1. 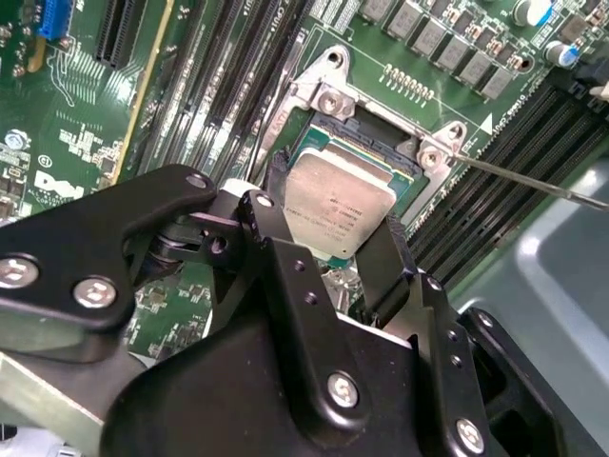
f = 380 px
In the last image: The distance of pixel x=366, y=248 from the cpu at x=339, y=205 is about 0.9 in.
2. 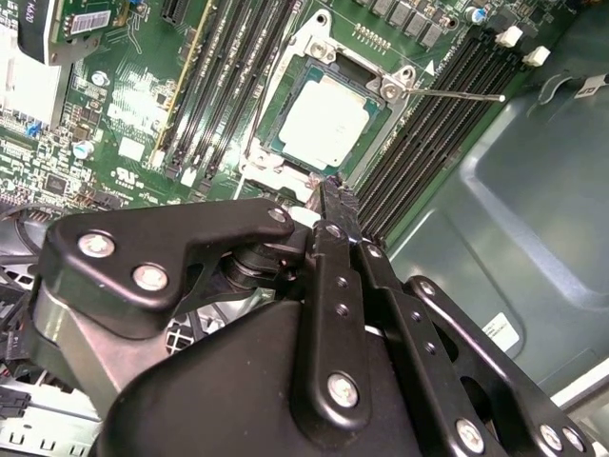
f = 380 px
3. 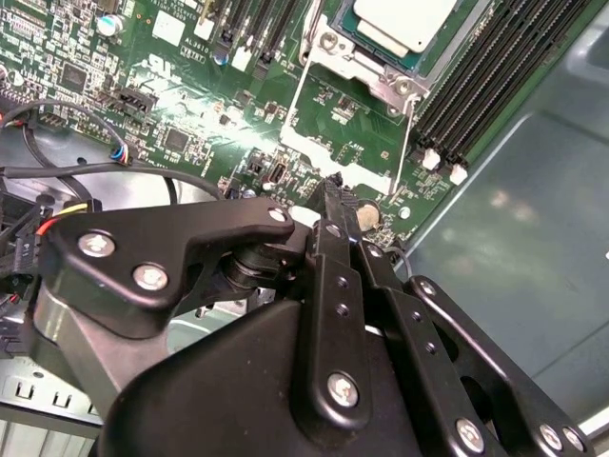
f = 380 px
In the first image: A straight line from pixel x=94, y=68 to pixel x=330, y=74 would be 3.3 in long.
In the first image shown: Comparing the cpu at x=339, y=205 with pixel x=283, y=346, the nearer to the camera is pixel x=283, y=346.
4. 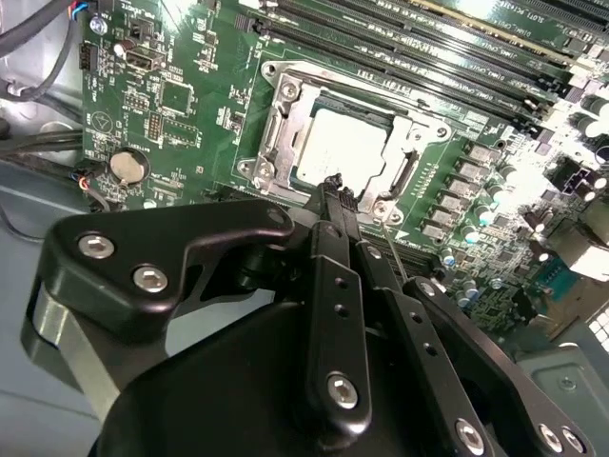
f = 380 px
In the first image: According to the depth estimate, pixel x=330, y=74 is 5.2 in from the camera.
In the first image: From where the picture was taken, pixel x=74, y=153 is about 5.8 in away.
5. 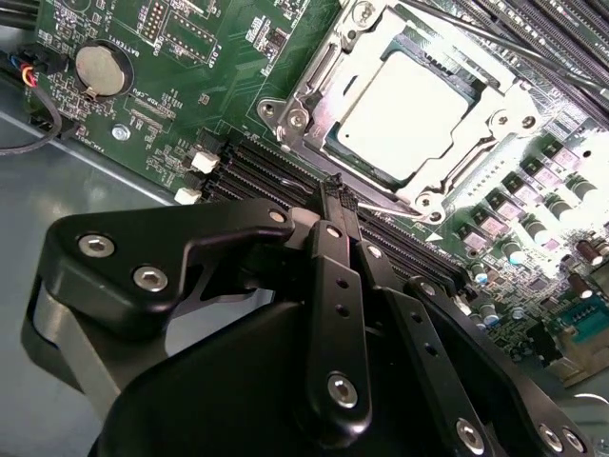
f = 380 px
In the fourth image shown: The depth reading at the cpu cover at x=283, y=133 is 7.8 in.
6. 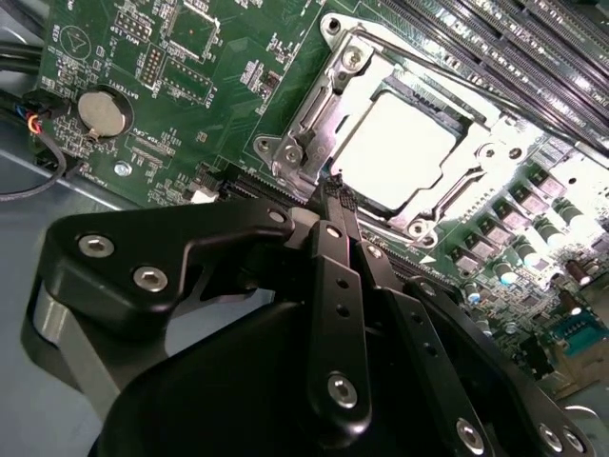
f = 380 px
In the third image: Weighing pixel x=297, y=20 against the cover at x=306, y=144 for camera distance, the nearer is pixel x=297, y=20.
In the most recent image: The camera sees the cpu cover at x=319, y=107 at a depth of 5.9 in.
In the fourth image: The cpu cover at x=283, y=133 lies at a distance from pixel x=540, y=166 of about 5.5 in.
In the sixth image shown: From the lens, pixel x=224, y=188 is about 6.5 in away.
